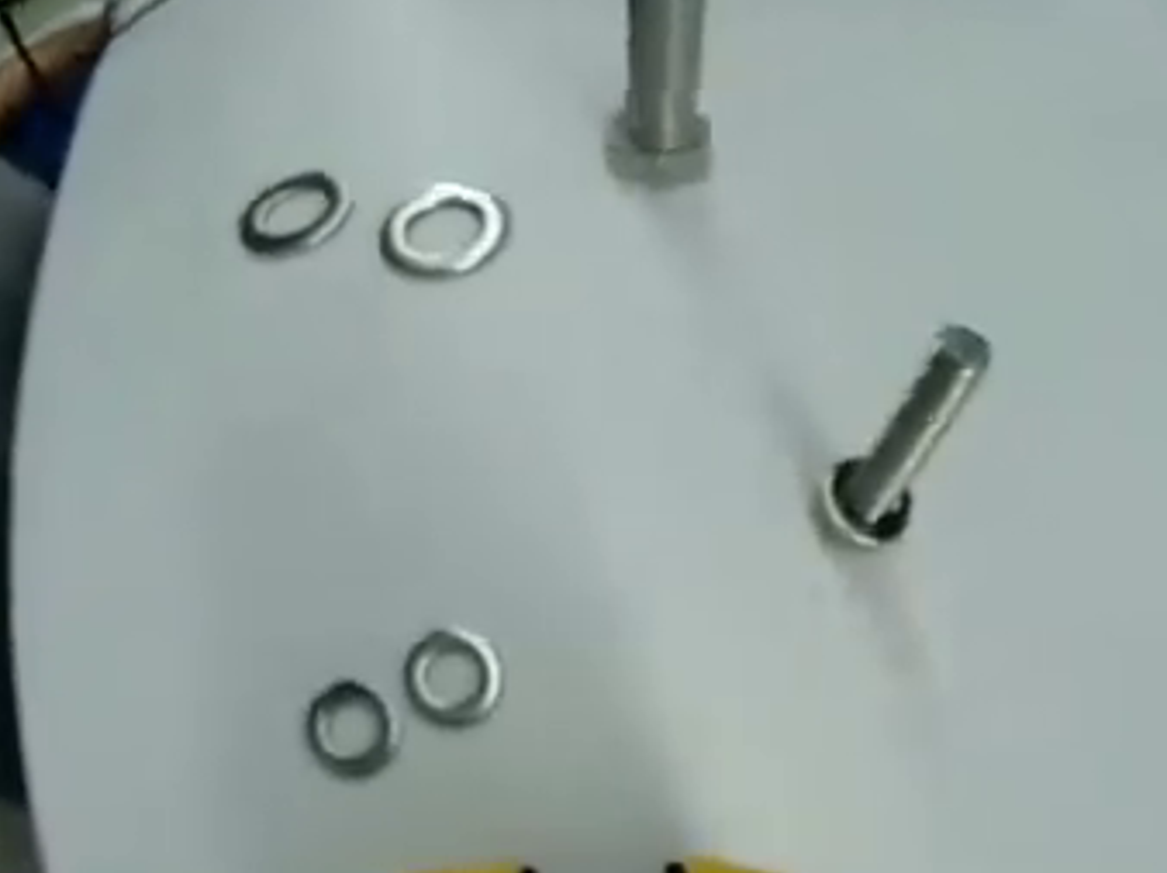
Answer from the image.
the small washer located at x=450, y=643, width Roughly 1.9 cm
